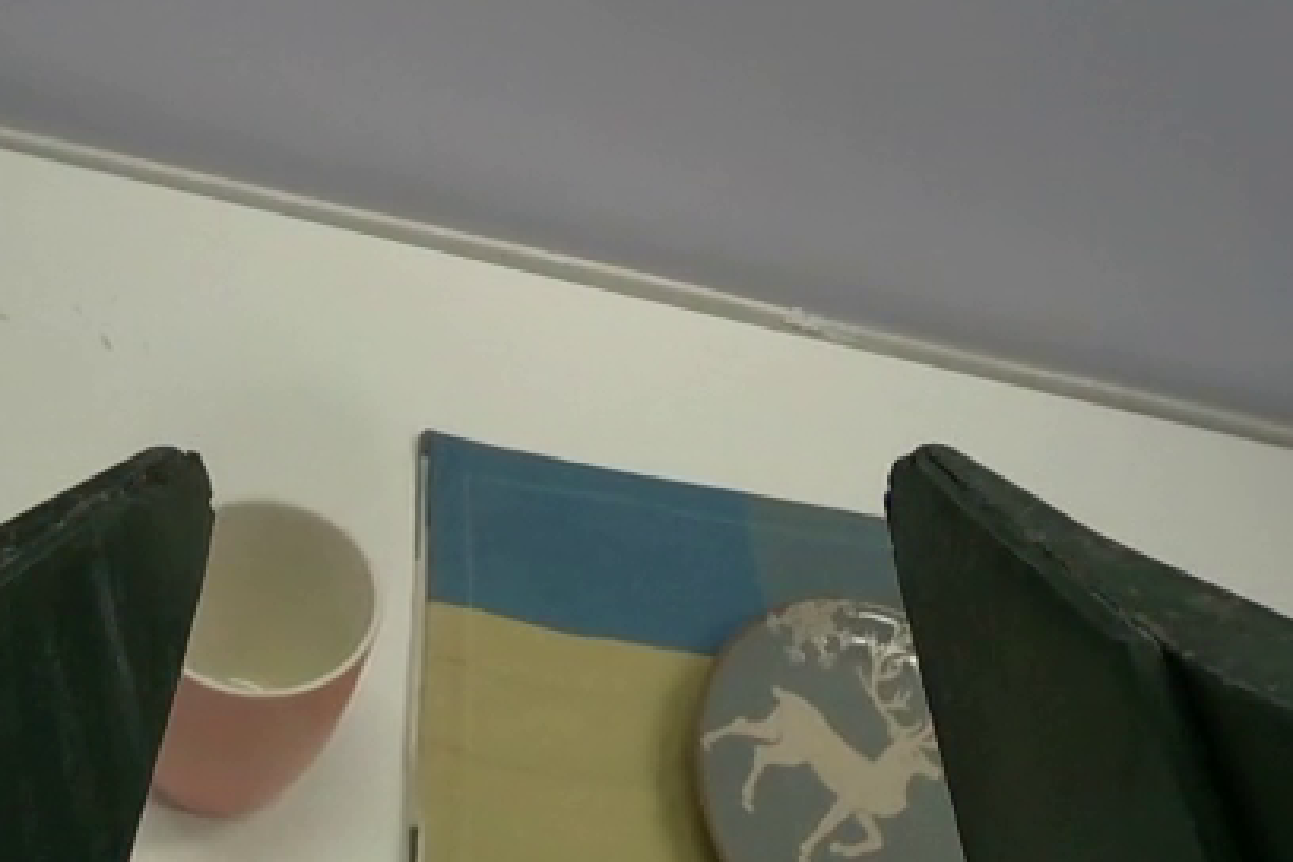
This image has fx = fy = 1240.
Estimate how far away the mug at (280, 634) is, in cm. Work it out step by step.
True size ≈ 10.9 cm
Opposite edges: (238, 812), (310, 514)
Apparent size = √((310 - 238)² + (812 - 514)²) = 307 px
Distance from the camera = focal length × true size / apparent size = 1240 × 10.9 / 307 = 44.0 cm
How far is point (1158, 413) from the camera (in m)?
0.900
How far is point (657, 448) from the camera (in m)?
0.688
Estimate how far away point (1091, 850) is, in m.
0.093
